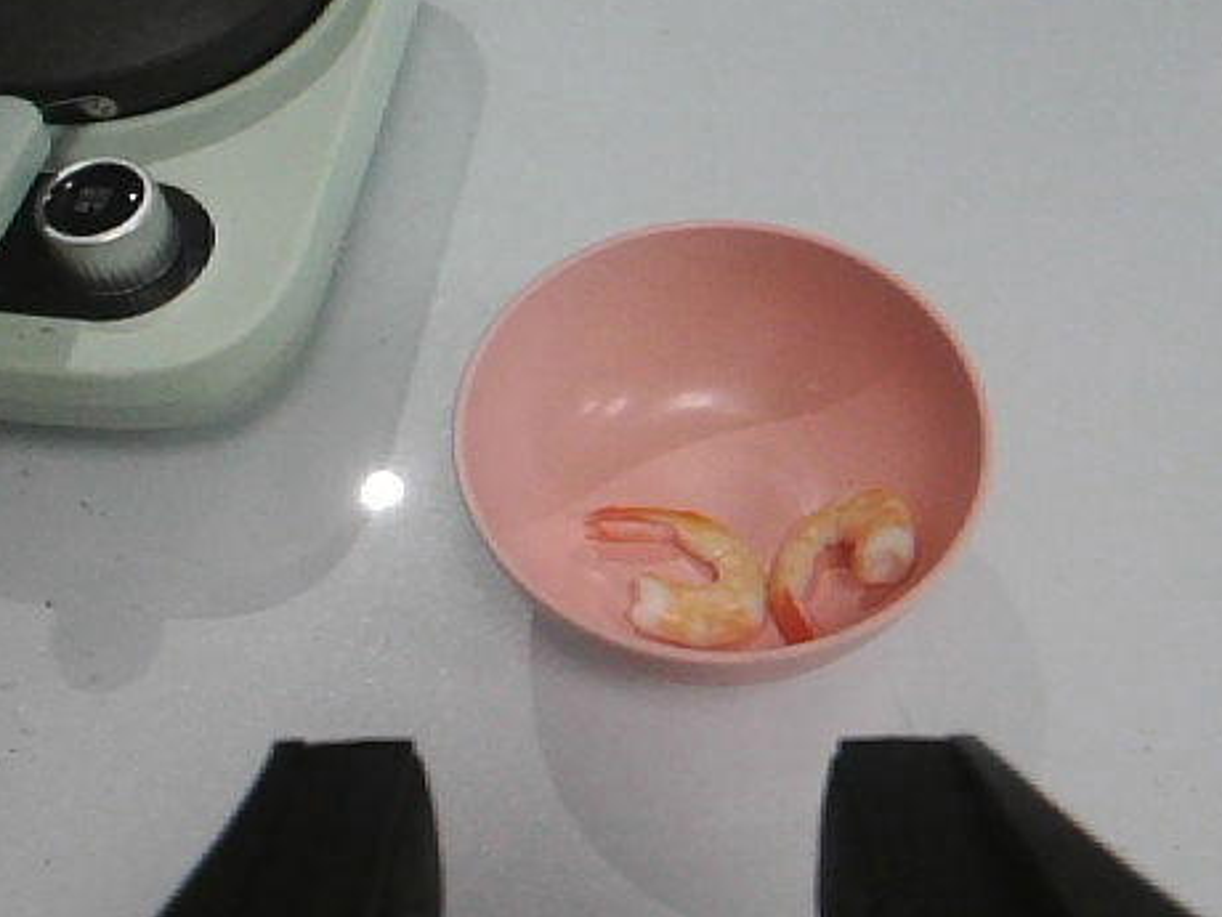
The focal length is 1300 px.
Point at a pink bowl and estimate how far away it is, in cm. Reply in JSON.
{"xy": [739, 370], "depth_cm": 37.8}
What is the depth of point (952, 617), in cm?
35.5
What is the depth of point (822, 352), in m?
0.367
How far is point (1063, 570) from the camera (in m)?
0.362
